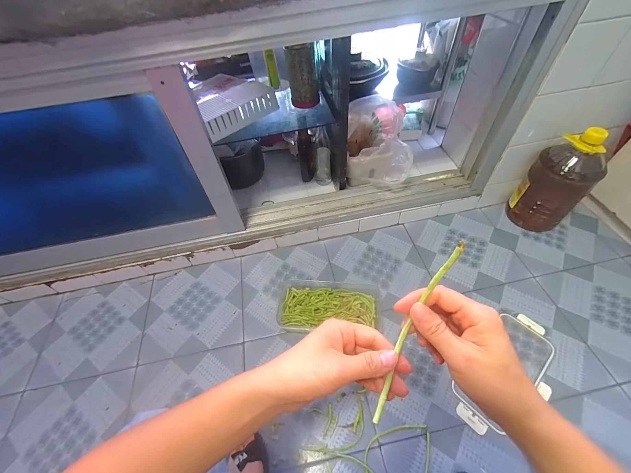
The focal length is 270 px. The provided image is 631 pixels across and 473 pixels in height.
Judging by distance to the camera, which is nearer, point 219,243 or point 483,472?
point 483,472

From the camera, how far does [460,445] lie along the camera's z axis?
23.83 inches

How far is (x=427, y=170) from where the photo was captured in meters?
1.055

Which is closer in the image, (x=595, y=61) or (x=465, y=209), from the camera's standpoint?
(x=595, y=61)

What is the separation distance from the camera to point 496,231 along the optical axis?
3.030 feet

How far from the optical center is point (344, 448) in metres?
0.612

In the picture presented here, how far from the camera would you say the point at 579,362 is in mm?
677

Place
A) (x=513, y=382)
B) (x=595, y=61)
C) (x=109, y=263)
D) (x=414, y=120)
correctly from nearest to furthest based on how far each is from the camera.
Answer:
1. (x=513, y=382)
2. (x=595, y=61)
3. (x=109, y=263)
4. (x=414, y=120)

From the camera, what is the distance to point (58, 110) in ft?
1.853

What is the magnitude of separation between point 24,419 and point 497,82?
5.030 feet

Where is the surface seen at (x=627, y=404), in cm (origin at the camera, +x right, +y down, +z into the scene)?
(71.9, 38.9, 62.2)

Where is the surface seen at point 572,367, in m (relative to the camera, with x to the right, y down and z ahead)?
(0.639, 0.325, 0.671)

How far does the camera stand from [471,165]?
900 mm

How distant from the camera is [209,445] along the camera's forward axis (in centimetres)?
22.4

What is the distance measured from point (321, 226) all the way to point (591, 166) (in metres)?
0.771

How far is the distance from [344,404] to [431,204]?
0.664 m

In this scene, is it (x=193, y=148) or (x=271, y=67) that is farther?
(x=271, y=67)

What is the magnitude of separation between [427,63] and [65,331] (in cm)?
151.4

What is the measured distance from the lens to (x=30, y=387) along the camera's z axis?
0.732 metres

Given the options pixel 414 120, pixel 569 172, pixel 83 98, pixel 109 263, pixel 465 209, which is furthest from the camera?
pixel 414 120

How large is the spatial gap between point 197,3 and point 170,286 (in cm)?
75.9

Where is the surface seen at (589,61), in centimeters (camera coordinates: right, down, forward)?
(69.3, -44.3, 68.3)

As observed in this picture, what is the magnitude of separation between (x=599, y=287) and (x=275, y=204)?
3.311 ft
